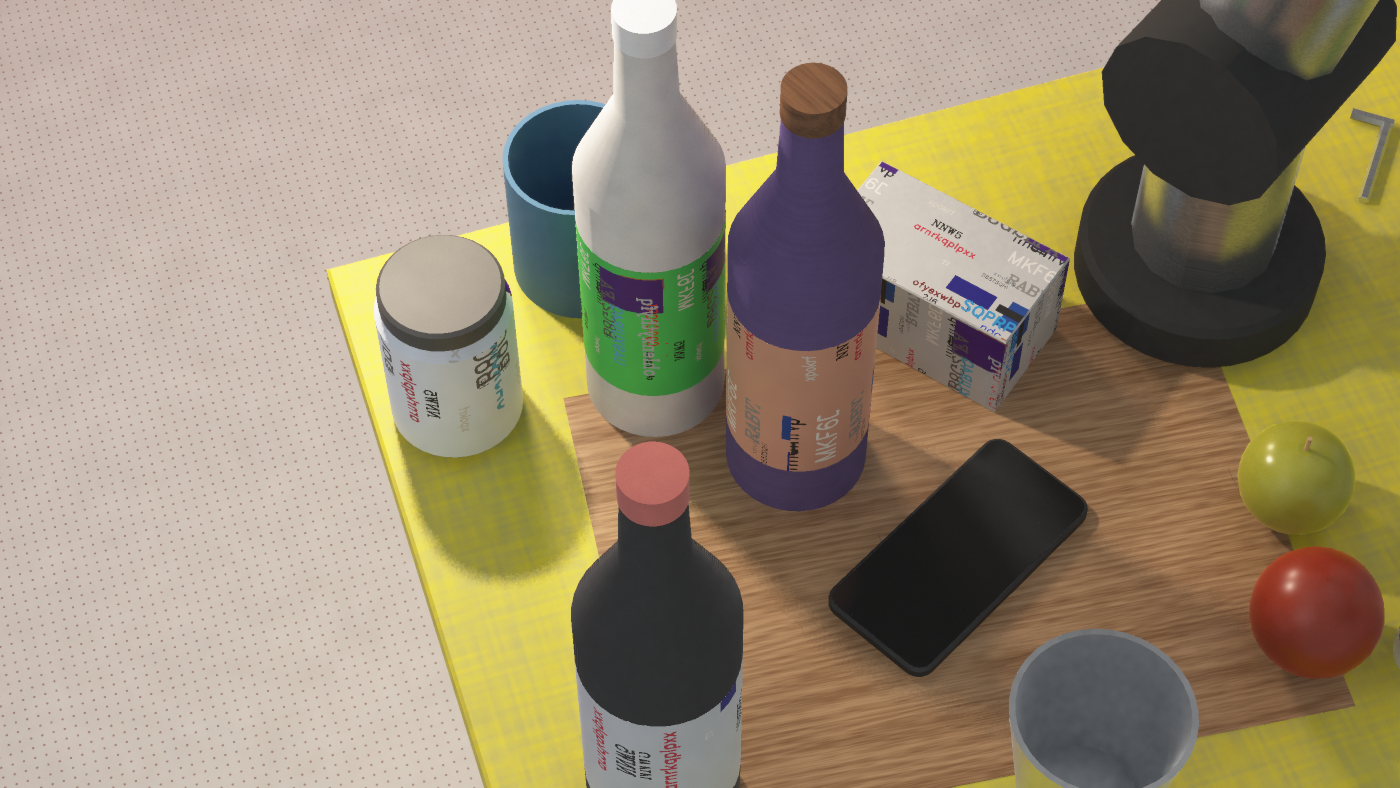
> Give an estimate of the distance between point <1259, 674> and point <1026, 279>. Measure in cm. Roughly is fine. Spell it out.
Twenty-four centimetres
> At what distance from the camera does the bottle near <658, 641> appear (cm)? Roughly is fine. Spell it out.
One hundred twelve centimetres
> For this image, determine the depth of point <334, 171>. Measure in cm. Roughly is fine. Spell it out.
Two hundred fifty-two centimetres
